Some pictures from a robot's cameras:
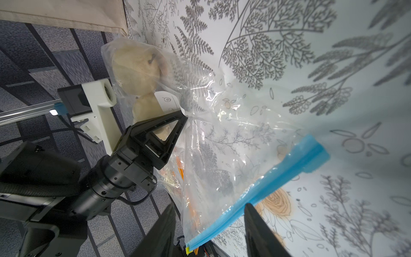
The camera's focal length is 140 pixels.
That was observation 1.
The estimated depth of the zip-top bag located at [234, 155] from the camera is 17 centimeters.
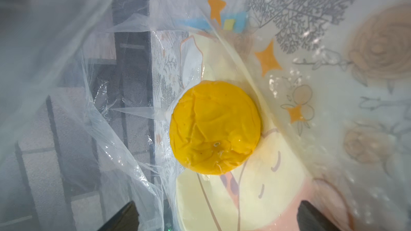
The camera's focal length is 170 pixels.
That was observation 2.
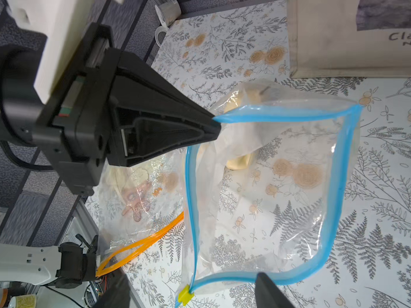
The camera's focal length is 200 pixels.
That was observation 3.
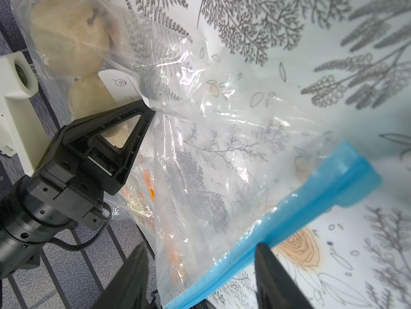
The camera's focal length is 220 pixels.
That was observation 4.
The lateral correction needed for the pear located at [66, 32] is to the left.
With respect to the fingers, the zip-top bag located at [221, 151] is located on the right.
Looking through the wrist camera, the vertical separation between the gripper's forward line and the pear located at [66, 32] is 7 centimeters up.
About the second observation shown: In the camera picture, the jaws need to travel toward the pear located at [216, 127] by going up.
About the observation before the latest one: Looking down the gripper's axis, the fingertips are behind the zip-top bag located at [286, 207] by 20 centimeters.
